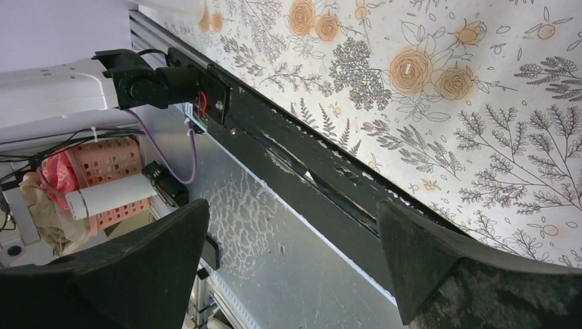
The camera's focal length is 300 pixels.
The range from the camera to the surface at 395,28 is 0.27 m.
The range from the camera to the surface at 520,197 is 0.24 m.
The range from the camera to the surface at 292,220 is 0.45 m.
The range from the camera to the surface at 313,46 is 0.34 m.
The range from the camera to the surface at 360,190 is 0.35 m.
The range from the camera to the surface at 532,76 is 0.21 m.
